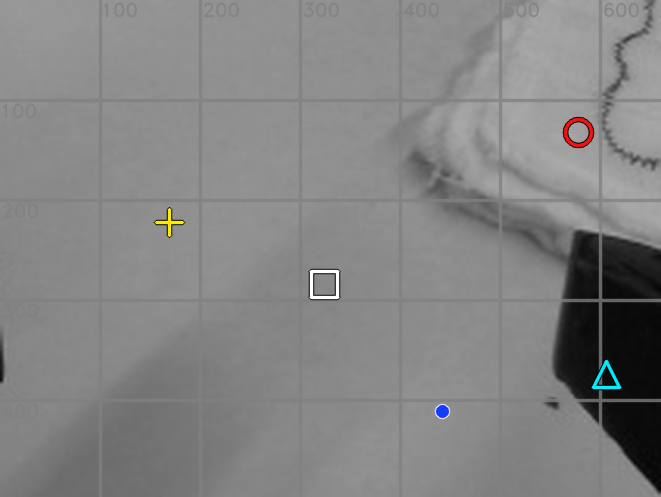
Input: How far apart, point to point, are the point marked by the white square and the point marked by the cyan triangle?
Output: about 8.5 cm
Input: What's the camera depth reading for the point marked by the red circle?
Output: about 19.9 cm
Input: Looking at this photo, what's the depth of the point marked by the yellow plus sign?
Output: about 16.7 cm
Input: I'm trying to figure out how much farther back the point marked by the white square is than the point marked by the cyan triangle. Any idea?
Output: about 7.7 cm
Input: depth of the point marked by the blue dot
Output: about 15.9 cm
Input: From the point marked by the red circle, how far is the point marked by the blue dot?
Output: about 9.0 cm
